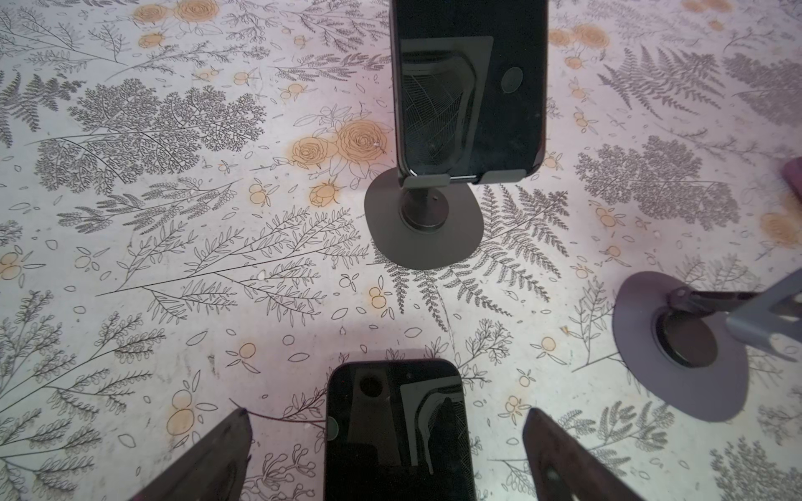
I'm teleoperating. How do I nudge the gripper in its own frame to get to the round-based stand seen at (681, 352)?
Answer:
In the gripper's own frame, the offset from the fingertips to the round-based stand seen at (681, 352) is 16.7 centimetres to the right, 2.9 centimetres down and 5.9 centimetres forward.
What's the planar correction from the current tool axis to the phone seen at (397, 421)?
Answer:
Move the gripper 0.3 centimetres to the right and 4.4 centimetres down.
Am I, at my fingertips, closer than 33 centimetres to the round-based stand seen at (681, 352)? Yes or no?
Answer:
Yes.
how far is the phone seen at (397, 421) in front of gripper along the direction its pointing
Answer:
Estimated 2.9 centimetres.
